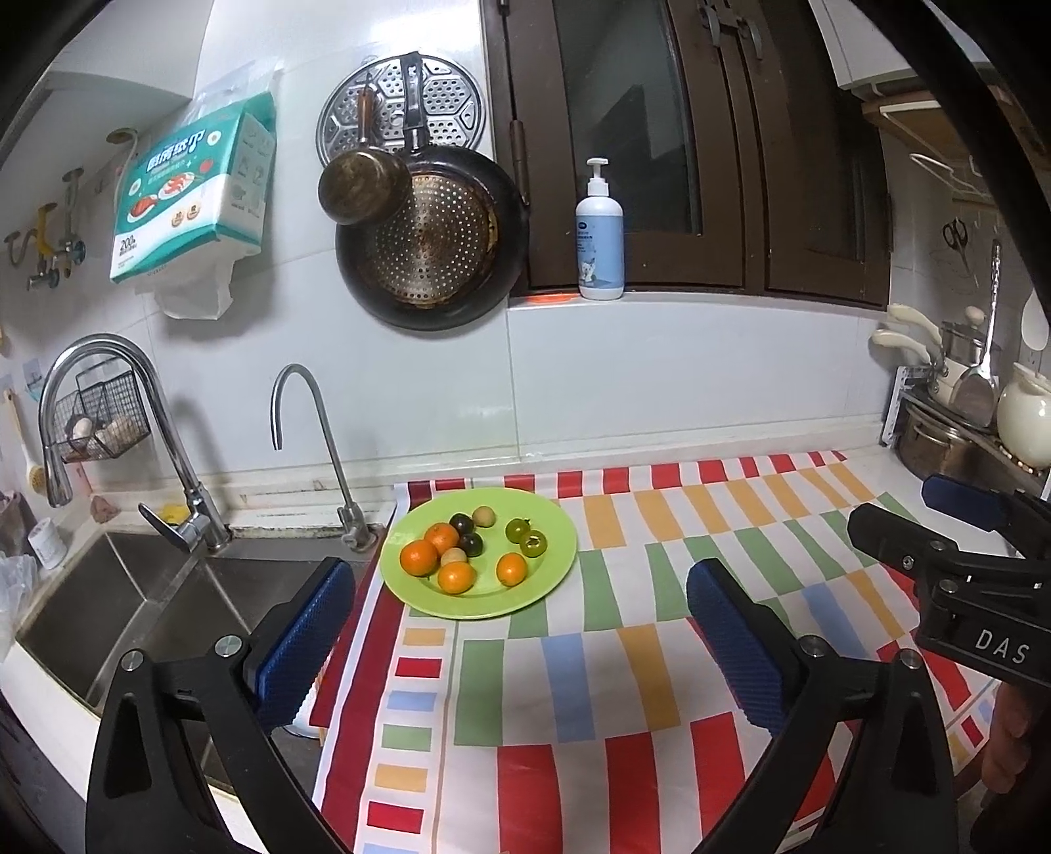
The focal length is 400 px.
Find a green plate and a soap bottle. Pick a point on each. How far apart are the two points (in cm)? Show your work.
Green plate: pixel (487, 600), depth ≈ 36.8 cm
Soap bottle: pixel (600, 217), depth ≈ 42.2 cm
Offset across the image ≈ 44.1 cm
Depth offset = 42.2 - 36.8 = 5.4 cm
Total distance = √(offset across the image² + depth offset²) = √(44.1² + 5.4²) = 44.4 cm
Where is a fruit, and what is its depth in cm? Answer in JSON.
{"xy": [418, 558], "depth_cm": 39.4}
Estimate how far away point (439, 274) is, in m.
0.405
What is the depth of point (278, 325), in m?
0.453
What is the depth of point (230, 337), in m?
0.451
